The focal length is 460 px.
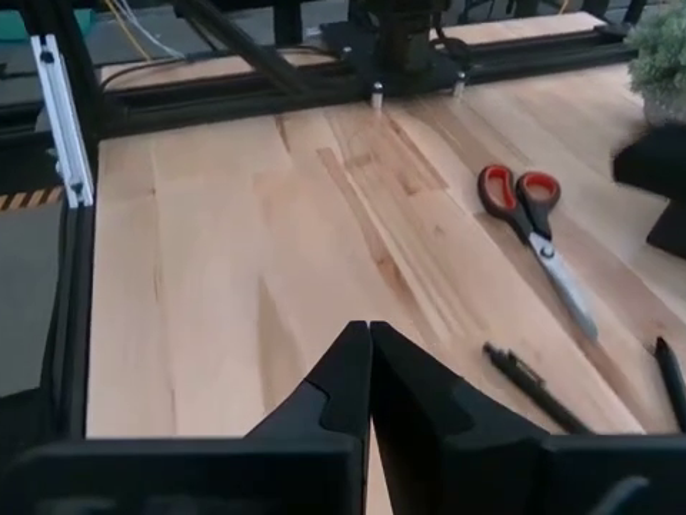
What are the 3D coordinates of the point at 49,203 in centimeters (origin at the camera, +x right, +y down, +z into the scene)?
(-108.9, -19.9, 167.7)

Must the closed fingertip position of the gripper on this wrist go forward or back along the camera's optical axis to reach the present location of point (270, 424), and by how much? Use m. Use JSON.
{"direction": "back", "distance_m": 0.048}

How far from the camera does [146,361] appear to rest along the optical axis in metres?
0.296

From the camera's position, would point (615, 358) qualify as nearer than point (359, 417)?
No

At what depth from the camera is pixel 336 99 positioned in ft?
1.746

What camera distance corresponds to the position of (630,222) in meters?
0.407

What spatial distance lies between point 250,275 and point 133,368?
0.104m

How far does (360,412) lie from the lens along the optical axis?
0.210 feet

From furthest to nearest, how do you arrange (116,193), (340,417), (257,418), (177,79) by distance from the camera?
(177,79)
(116,193)
(257,418)
(340,417)

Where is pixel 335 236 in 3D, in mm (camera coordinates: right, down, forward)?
(-7, -17, 383)

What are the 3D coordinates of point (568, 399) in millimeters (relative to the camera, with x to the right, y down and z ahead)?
(138, 88, 287)

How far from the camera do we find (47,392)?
0.914ft

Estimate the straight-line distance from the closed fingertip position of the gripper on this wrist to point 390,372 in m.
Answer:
0.030

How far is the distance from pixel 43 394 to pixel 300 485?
0.310m

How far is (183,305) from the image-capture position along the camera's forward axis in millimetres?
329

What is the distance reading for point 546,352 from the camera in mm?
311

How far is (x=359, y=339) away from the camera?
0.306 ft

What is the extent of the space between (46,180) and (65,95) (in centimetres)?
165.2

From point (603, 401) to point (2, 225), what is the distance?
1.893 meters

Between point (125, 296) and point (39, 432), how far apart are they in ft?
0.340

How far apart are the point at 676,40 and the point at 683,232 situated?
0.191 meters

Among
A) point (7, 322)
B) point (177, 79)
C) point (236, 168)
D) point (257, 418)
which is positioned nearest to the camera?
point (257, 418)

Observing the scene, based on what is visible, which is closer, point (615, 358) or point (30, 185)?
point (615, 358)

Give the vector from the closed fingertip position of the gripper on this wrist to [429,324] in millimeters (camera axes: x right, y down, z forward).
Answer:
(52, 28, 215)

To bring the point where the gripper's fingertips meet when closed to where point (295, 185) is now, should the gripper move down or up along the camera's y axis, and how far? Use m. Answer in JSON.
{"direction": "up", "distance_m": 0.086}

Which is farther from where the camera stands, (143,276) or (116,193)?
(116,193)

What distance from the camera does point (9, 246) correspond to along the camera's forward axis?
1515mm
